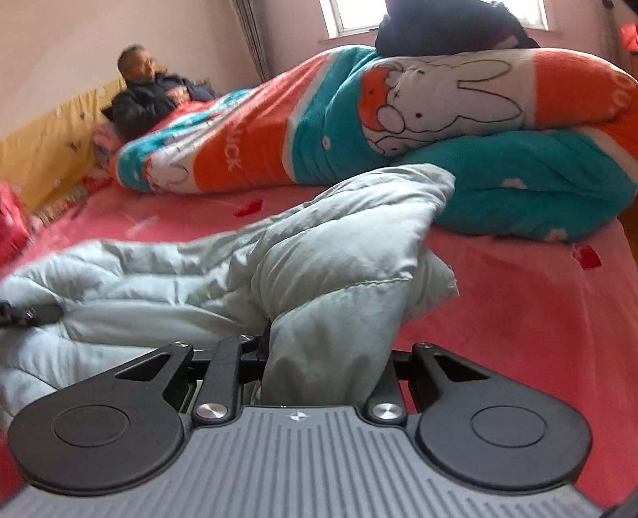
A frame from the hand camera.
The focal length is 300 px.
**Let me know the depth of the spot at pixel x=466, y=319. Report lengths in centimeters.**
23.2 cm

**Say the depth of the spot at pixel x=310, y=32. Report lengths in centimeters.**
159.6 cm

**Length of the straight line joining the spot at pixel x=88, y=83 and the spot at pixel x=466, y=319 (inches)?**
81.0 in

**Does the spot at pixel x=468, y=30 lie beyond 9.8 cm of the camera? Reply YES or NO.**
YES

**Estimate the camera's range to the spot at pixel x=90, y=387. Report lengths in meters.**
0.058 m

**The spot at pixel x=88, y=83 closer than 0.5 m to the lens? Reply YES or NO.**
NO

